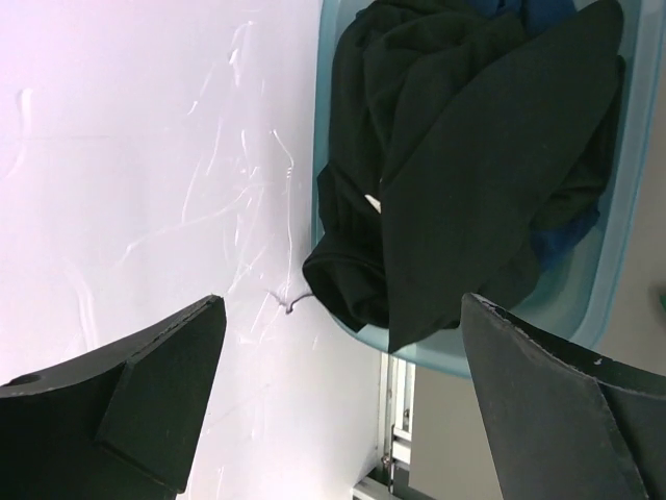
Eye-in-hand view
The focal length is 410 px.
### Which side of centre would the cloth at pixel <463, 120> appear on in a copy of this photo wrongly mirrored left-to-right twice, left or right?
right

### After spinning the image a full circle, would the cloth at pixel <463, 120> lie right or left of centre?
right

